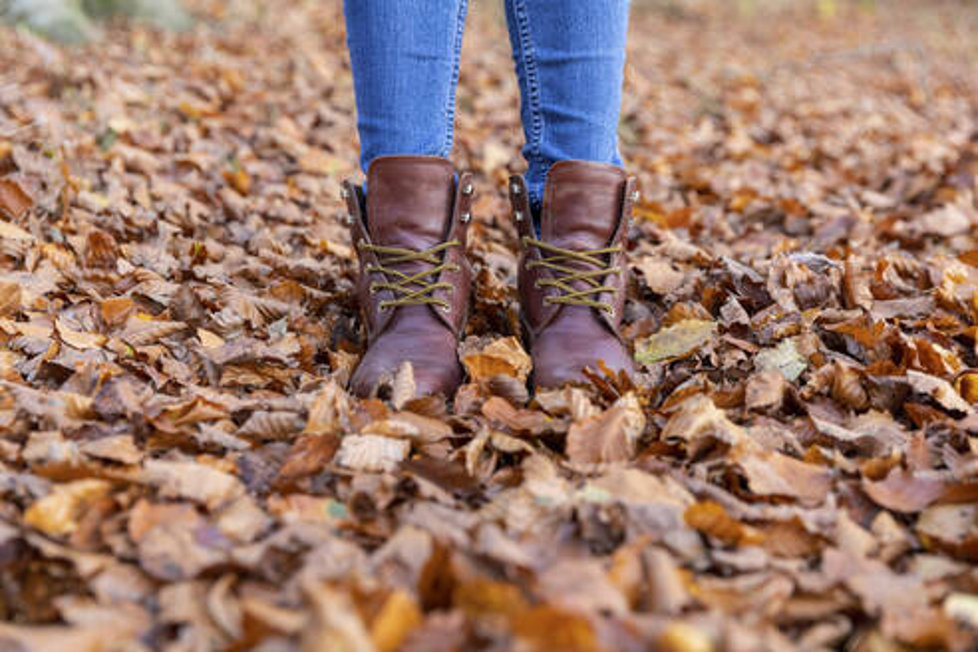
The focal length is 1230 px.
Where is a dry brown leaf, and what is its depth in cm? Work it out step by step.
Location: (191, 482)
Endpoints: (144, 470), (243, 491)
Size in the image = √((243 - 144)² + (491 - 470)²) = 101 px
Actual size ≈ 7.1 cm
Distance from the camera = focal length · actual size / size in the image = 1230 · 7.1 / 101 = 86.5 cm
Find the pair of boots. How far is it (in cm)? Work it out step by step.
Location: (444, 277)
Endpoints: (360, 271), (627, 269)
Size in the image = √((627 - 360)² + (271 - 269)²) = 267 px
Actual size ≈ 22.7 cm
Distance from the camera = focal length · actual size / size in the image = 1230 · 22.7 / 267 = 104.6 cm
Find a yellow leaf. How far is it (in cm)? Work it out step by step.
Location: (64, 505)
Endpoints: (30, 525), (106, 482)
Size in the image = √((106 - 30)² + (525 - 482)²) = 87 px
Actual size ≈ 5.8 cm
Distance from the camera = focal length · actual size / size in the image = 1230 · 5.8 / 87 = 82.0 cm
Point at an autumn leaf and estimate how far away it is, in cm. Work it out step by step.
Location: (674, 340)
Endpoints: (637, 356), (714, 326)
Size in the image = √((714 - 637)² + (356 - 326)²) = 83 px
Actual size ≈ 7.3 cm
Distance from the camera = focal length · actual size / size in the image = 1230 · 7.3 / 83 = 108.2 cm
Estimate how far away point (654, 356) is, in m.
1.07
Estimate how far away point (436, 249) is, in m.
1.05
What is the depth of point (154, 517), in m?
0.82
